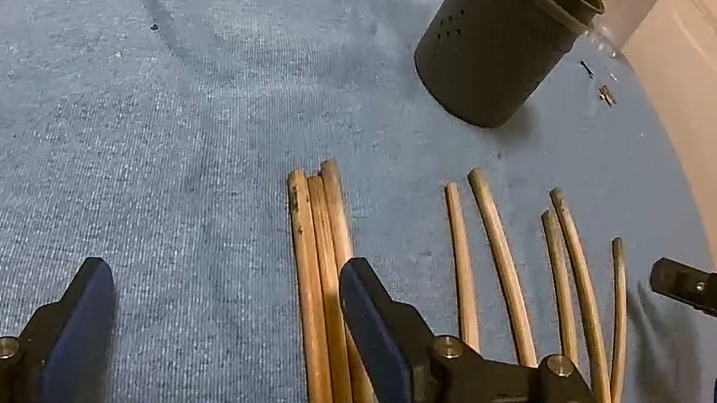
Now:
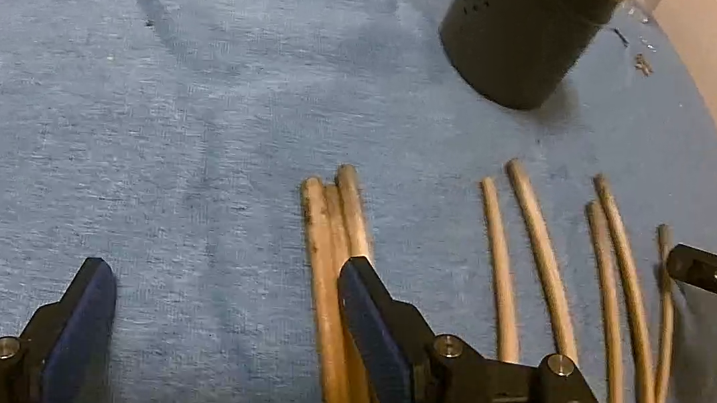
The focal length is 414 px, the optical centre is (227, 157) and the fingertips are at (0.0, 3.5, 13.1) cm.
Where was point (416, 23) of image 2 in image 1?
[394, 45]
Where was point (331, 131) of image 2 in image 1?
[315, 133]
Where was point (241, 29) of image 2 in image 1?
[239, 39]
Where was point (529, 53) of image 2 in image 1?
[494, 77]
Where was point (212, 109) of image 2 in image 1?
[211, 106]
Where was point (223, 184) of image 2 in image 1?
[220, 171]
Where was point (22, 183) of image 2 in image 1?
[34, 160]
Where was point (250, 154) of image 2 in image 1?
[244, 147]
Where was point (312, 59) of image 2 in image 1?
[300, 70]
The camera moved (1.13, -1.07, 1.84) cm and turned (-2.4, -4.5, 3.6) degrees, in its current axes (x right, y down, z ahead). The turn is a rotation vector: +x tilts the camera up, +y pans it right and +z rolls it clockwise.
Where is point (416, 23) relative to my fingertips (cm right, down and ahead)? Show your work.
Same point in image 1: (394, 45)
Lens distortion: too large to triangulate
Depth ≈ 20.1 cm
Right of the camera ≈ 10.4 cm
Down from the camera ≈ -7.4 cm
Offset = (right, down, depth) - fingertips = (10.4, -7.4, 20.1) - (0.0, 3.5, 13.1) = (10.4, -10.9, 7.0) cm
Between the fingers? no
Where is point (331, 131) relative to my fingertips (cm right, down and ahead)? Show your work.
Same point in image 1: (315, 133)
Lens distortion: small
With the camera's turn undone = (315, 133) rotated by (2.4, 4.5, -3.6) degrees = (348, 108)
Shift in y = 108 - 131 = -23 px
Pixels from centre = 108 - 157 = -49 px
Depth = (focal length * move down - pixels from centre * move ahead) / shift = (414 * (-1.07) - (-49) * 1.84) / (-23) = (-442.98 - (-90.16)) / (-23) = -352.82 / (-23) = 15.3 cm
Right of the camera = (x - centre x) * depth / focal length = (331 - 227) * 15.3 / 414 = 3.8 cm
Down from the camera = (y - centre y) * depth / focal length = (131 - 157) * 15.3 / 414 = -1.0 cm
Offset = (right, down, depth) - fingertips = (3.8, -1.0, 15.3) - (0.0, 3.5, 13.1) = (3.8, -4.5, 2.2) cm
Between the fingers? no
